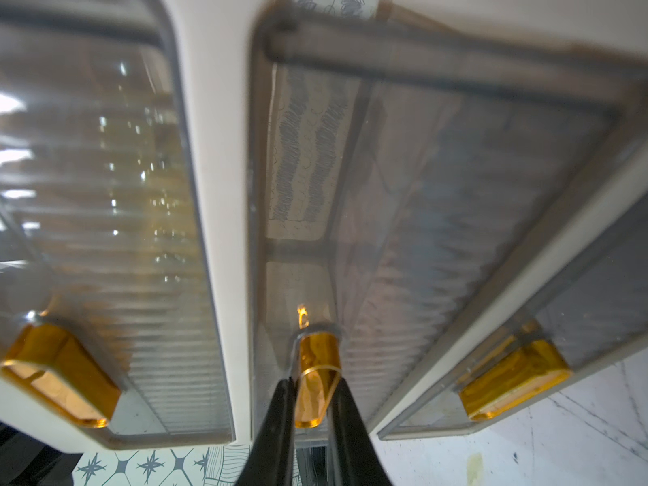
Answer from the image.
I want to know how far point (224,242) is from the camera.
6.0 cm, roughly.
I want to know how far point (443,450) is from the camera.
23.3 cm, roughly.
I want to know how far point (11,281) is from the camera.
5.6 cm, roughly.
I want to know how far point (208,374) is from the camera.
10.4 cm, roughly.
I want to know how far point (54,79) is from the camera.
4.0 cm, roughly.
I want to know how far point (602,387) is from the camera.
13.2 cm, roughly.
